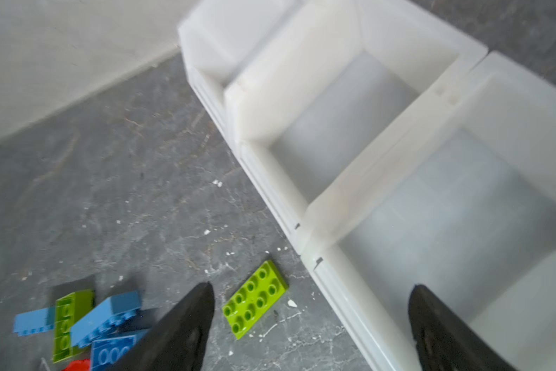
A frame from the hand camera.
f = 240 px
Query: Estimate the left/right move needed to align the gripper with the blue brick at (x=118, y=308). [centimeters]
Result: My estimate is 20.6 cm left.
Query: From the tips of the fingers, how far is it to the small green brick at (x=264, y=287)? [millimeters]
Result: It measures 150 mm.
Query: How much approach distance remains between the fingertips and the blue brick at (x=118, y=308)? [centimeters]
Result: 10.0 cm forward.
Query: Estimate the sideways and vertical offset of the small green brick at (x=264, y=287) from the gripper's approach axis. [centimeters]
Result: Go 4.4 cm left and 11.4 cm down.
